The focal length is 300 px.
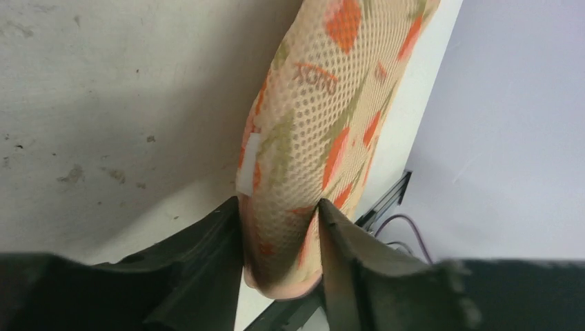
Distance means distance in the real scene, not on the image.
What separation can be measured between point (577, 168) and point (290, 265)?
63.3 centimetres

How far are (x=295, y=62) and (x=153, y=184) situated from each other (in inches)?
3.51

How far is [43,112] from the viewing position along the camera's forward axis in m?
0.097

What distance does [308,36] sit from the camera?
0.108 meters

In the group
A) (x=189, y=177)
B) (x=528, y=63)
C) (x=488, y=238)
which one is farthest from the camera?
(x=488, y=238)

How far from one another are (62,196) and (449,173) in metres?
0.687

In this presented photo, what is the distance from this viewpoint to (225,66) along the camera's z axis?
15.0 centimetres

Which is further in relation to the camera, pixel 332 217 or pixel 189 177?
pixel 189 177

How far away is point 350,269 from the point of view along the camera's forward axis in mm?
63

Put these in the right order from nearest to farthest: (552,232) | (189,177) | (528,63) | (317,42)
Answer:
1. (317,42)
2. (189,177)
3. (528,63)
4. (552,232)

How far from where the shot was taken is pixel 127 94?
0.383 feet

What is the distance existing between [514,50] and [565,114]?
0.139m

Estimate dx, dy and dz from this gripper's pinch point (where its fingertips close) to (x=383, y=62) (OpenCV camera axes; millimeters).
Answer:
(57, -76, 15)

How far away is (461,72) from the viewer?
1.886ft

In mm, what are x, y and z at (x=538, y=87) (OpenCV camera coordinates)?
(433, -144, 515)

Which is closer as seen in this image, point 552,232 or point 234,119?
point 234,119

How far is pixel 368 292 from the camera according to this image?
0.045 meters

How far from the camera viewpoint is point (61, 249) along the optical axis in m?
0.118

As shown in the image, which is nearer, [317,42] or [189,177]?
[317,42]

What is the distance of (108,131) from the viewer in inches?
4.57

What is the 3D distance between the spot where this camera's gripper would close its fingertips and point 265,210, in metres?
0.031

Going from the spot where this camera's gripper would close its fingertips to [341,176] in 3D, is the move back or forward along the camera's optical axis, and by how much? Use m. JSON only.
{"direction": "forward", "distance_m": 0.024}

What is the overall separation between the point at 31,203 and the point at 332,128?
0.376 ft

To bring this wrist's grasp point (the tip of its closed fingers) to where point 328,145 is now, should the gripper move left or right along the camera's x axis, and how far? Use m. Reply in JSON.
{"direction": "right", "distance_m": 0.021}

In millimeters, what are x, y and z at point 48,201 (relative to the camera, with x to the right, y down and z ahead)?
(-89, 12, 108)

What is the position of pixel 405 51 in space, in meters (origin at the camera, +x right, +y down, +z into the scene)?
(0.078, -0.079, 0.200)

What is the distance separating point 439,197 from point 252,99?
2.047 ft
